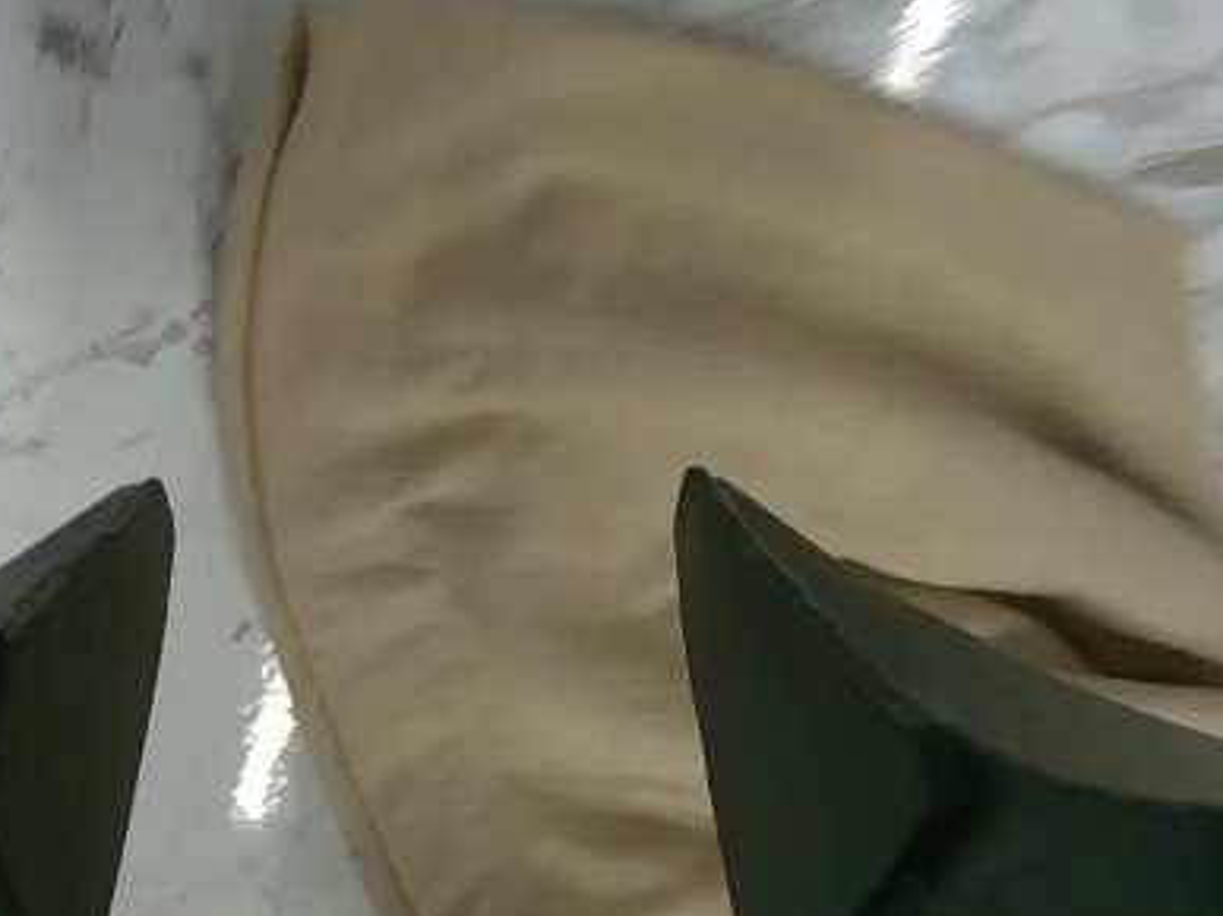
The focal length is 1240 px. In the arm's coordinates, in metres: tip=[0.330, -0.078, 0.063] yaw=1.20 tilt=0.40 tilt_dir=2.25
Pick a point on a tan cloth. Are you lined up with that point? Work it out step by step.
Tan cloth: pixel (557, 263)
Where the gripper would land: (352, 310)
Gap right in the picture: about 0.034 m
Gap up in the picture: about 0.005 m
Picture right, in the arm's axes = (cos(yaw), sin(yaw)) = (cos(1.20), sin(1.20)) = (0.362, 0.932)
Picture up, in the arm's axes = (-sin(yaw), cos(yaw)) = (-0.932, 0.362)
Move = gap right * picture right + gap up * picture up = 0.034 * (0.362, 0.932) + 0.005 * (-0.932, 0.362) = (0.008, 0.033) m
Target = tip + move = (0.330, -0.078) + (0.008, 0.033) = (0.338, -0.045) m
Distance to move = sqrt(0.008^2 + 0.033^2) = 0.034 m
Lined up (within 0.02 m)? 0.034 >= 0.02, so no
